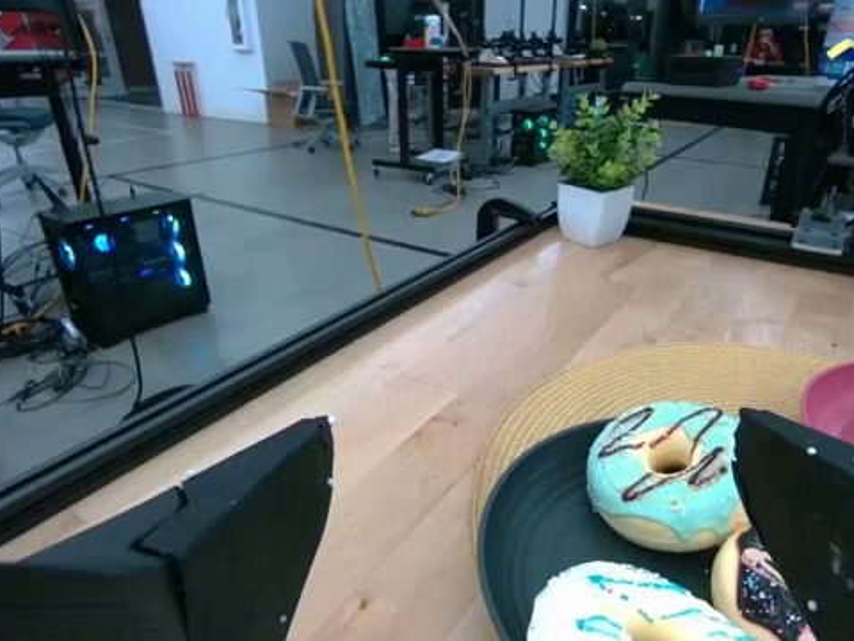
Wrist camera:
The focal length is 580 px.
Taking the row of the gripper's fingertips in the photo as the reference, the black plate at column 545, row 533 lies below it.
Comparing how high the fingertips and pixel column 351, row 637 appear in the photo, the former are higher.
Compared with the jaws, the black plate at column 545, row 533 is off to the right.
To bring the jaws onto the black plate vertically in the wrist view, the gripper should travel 130 millimetres down.
